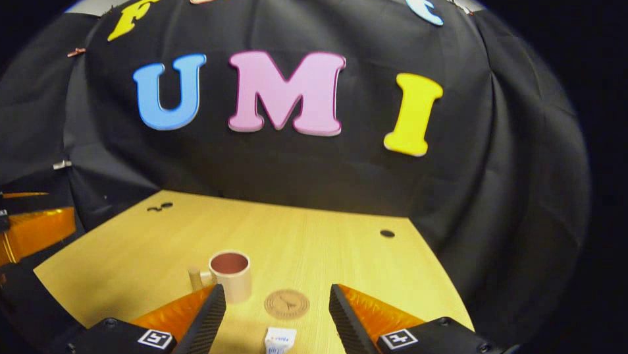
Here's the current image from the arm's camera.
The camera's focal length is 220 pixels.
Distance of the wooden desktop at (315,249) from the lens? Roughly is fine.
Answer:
About 559 mm.
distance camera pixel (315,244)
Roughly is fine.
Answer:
581 mm or so.
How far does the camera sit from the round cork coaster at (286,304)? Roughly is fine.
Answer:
It's roughly 350 mm from the lens.
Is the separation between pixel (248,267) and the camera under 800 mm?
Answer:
yes
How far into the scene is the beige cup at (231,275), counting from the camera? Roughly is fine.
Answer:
Maybe 289 mm.
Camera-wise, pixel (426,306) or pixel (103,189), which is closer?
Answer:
Pixel (426,306) is closest.
